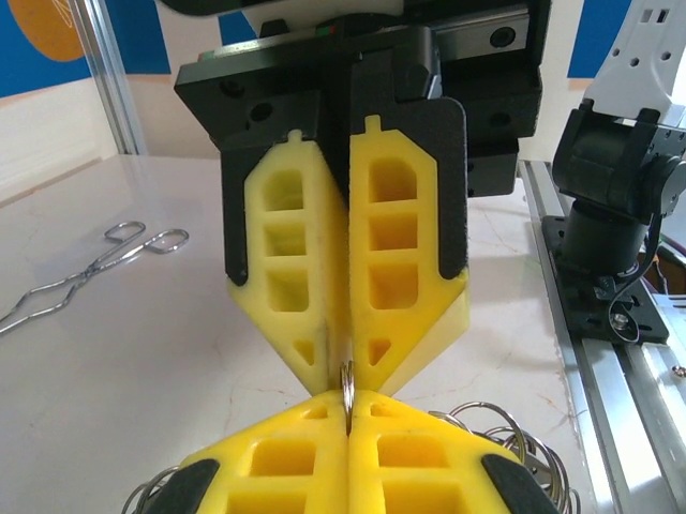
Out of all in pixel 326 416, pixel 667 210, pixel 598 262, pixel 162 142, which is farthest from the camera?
pixel 162 142

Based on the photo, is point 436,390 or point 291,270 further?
point 436,390

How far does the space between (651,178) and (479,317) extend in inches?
6.39

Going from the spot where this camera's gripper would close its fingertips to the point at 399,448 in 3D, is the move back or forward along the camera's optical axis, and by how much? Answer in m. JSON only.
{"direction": "back", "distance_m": 0.021}

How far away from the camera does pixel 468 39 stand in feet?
0.34

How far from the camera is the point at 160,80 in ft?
2.50

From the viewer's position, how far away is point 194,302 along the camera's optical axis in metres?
0.39

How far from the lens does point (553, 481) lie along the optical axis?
8.70 inches

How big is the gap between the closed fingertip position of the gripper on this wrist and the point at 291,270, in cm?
3.5

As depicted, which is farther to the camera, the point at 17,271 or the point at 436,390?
the point at 17,271

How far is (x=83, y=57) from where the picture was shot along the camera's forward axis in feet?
2.39

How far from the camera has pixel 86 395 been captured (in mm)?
298

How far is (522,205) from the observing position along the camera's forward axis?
0.53 m

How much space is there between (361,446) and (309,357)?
31 mm

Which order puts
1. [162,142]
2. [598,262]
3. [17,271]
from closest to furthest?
1. [598,262]
2. [17,271]
3. [162,142]

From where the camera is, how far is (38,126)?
663mm

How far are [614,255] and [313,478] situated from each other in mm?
380

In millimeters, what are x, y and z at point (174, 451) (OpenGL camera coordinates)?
(-105, -121, -259)

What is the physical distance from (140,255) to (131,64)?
19.30 inches

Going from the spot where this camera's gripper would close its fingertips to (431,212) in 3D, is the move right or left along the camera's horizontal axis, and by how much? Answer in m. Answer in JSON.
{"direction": "right", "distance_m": 0.017}

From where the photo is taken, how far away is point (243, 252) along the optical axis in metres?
0.10

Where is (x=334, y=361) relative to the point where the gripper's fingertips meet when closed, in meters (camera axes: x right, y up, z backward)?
(-0.004, 0.011, -0.003)

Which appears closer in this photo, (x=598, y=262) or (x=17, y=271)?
(x=598, y=262)

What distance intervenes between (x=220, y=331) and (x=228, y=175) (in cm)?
27.1

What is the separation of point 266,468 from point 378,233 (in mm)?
53

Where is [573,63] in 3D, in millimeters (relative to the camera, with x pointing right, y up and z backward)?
(321, 268, -581)

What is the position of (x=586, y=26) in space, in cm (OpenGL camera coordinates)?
(32.3, 30.6, -55.4)
